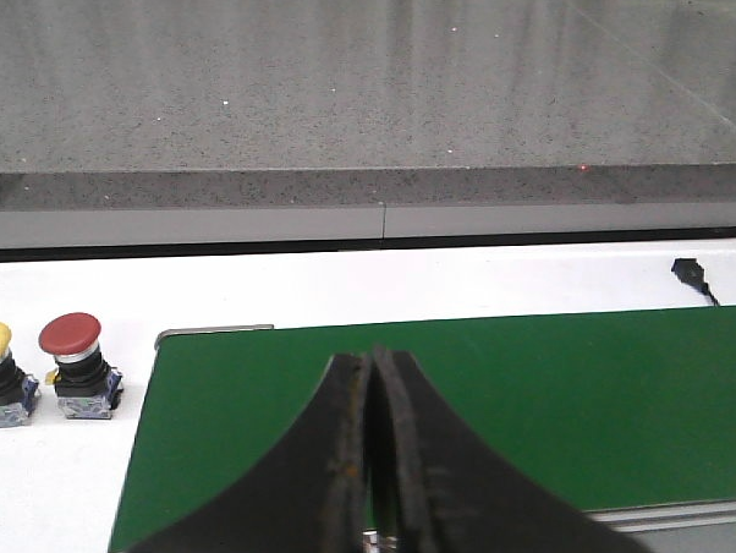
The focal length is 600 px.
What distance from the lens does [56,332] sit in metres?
0.407

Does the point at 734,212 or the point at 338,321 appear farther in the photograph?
the point at 734,212

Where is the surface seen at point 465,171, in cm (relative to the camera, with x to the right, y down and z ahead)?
(9.1, -9.7, 55.5)

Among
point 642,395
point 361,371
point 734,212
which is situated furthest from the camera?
point 734,212

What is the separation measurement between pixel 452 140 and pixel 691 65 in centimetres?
40.9

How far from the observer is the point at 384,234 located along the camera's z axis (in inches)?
24.04

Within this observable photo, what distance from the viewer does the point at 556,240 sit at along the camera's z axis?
0.629 meters

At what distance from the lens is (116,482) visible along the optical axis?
404 millimetres

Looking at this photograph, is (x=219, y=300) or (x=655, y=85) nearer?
(x=219, y=300)

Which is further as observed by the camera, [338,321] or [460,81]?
[460,81]

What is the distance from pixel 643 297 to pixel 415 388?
52.0 centimetres

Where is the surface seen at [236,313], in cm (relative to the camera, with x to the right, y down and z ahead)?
(-11.6, 3.3, 53.2)

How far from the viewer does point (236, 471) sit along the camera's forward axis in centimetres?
33.6

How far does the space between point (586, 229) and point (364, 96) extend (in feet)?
0.931

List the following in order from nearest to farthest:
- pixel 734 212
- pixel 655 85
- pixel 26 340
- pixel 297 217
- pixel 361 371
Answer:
pixel 361 371
pixel 26 340
pixel 297 217
pixel 734 212
pixel 655 85

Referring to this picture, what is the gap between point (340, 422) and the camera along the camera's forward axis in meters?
0.090

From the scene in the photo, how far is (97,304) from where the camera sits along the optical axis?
1.765ft

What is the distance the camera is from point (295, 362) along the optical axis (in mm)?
397

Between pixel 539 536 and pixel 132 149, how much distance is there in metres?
0.572

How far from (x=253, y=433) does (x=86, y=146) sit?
36.0 centimetres

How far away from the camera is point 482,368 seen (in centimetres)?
39.7

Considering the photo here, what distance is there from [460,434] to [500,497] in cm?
1.7

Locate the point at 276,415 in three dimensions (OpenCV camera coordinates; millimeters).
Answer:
(-55, 84, 366)
